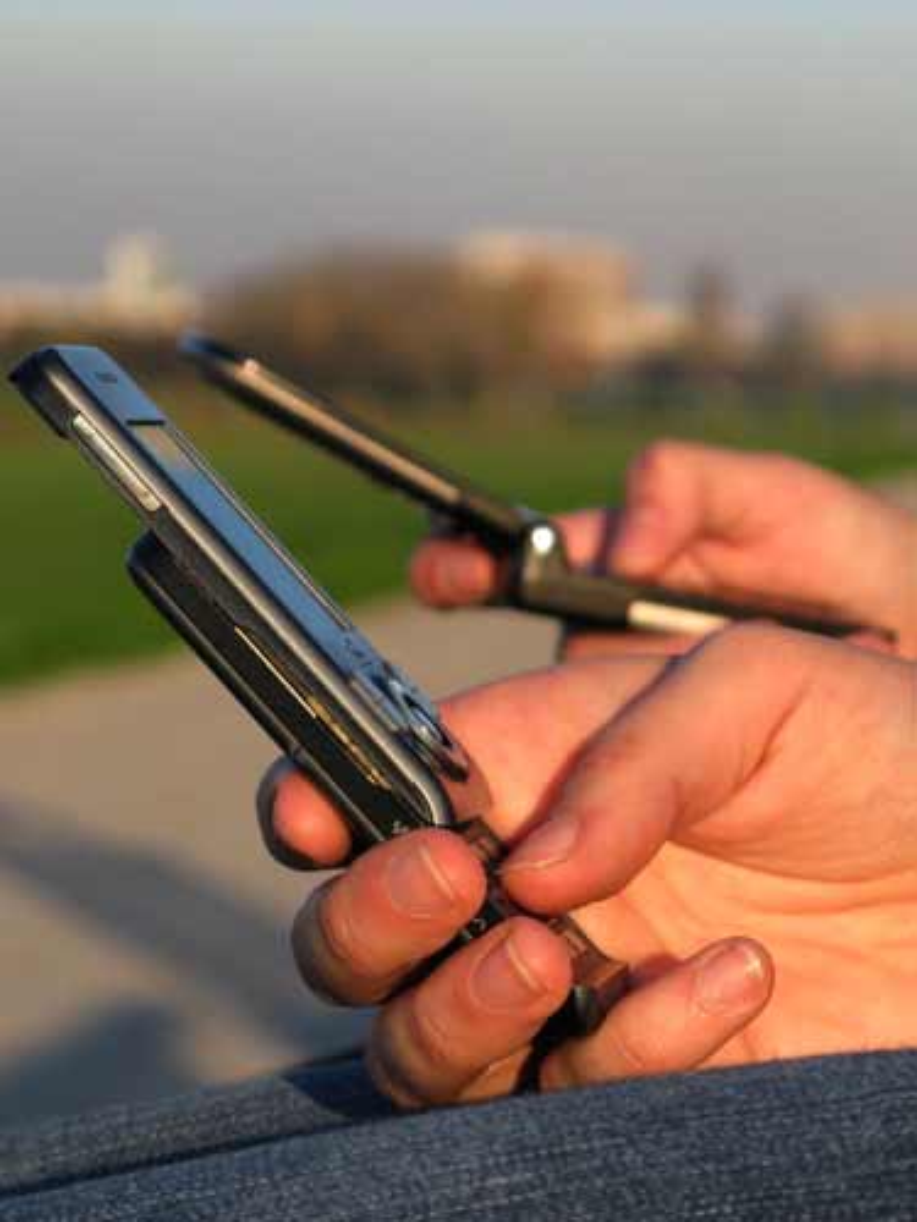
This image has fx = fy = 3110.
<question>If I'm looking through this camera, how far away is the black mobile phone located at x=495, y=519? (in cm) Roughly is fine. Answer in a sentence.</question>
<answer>The estimated depth of the black mobile phone located at x=495, y=519 from the camera is 69 cm.</answer>
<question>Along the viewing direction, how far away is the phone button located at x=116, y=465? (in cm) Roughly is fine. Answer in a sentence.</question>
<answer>The distance from the camera to the phone button located at x=116, y=465 is 44 cm.</answer>
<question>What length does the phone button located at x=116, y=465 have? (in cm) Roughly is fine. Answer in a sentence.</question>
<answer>In real life, the phone button located at x=116, y=465 is about 2 cm long.</answer>
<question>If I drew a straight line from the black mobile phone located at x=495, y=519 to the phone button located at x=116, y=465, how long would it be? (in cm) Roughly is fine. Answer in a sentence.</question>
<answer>The black mobile phone located at x=495, y=519 and the phone button located at x=116, y=465 sit about 26 cm from each other.</answer>
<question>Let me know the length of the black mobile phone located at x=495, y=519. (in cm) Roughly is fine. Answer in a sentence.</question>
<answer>In real life, the black mobile phone located at x=495, y=519 is about 16 cm long.</answer>
